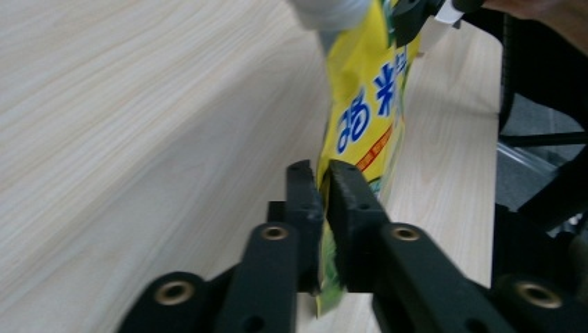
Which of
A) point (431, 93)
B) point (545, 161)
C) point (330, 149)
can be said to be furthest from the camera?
point (545, 161)

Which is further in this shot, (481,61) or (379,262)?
(481,61)

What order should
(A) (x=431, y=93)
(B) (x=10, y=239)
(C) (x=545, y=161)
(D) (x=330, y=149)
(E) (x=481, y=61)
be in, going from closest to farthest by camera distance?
(D) (x=330, y=149)
(B) (x=10, y=239)
(A) (x=431, y=93)
(E) (x=481, y=61)
(C) (x=545, y=161)

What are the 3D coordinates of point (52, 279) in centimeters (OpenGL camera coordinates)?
(-13.3, -6.2, -16.4)

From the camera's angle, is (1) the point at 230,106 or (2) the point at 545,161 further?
(2) the point at 545,161

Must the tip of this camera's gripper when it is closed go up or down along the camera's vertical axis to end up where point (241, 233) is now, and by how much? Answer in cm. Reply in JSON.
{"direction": "down", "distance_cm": 3.8}

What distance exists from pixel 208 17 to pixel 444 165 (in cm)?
28.5

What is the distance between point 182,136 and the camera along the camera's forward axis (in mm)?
233

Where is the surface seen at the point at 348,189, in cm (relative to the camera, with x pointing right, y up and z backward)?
(1.6, -0.7, -8.9)

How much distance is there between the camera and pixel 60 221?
0.180m

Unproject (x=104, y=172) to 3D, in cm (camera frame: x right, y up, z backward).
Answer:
(-12.8, -0.4, -20.3)

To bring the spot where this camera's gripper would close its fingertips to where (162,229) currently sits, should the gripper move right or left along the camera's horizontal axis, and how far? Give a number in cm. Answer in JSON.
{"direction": "left", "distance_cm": 9.4}

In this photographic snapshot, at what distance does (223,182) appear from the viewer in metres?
0.221

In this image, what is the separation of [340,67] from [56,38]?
0.270 m

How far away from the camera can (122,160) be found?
210 millimetres

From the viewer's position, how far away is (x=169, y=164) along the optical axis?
0.218 meters

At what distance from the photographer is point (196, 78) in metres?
0.267

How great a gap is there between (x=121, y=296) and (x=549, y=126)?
6.964 ft

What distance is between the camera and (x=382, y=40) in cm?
13.2

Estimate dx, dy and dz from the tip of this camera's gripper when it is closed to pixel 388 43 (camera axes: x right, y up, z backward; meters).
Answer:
(0.034, 0.064, -0.024)

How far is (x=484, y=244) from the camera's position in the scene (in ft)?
0.820

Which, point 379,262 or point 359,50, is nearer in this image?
point 379,262

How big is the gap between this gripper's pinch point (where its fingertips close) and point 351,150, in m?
0.029

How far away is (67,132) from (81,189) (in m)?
0.048

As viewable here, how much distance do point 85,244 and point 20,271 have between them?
1.21 inches

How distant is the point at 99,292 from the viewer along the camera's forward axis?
167 mm
